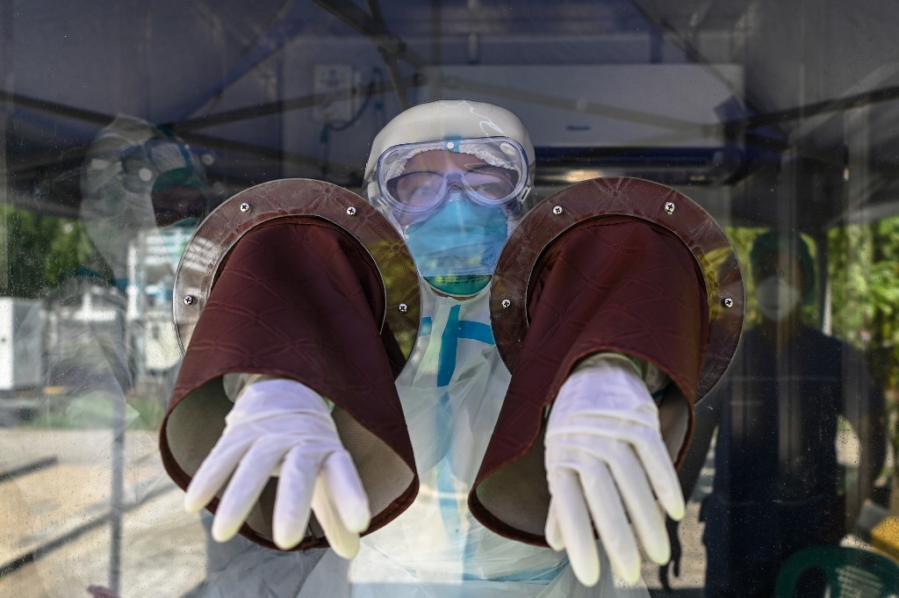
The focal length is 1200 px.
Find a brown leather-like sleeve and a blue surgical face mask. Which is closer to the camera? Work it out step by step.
Brown leather-like sleeve: pixel (303, 342), depth ≈ 104.2 cm
Blue surgical face mask: pixel (458, 245), depth ≈ 127.4 cm
Depths: 104.2 < 127.4
Closer: brown leather-like sleeve
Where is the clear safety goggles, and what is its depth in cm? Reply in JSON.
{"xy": [465, 175], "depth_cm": 130.0}
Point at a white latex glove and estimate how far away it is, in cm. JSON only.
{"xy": [607, 471], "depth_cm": 96.5}
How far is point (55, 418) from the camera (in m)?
1.588
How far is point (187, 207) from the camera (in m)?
1.647
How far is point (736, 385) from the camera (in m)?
1.591
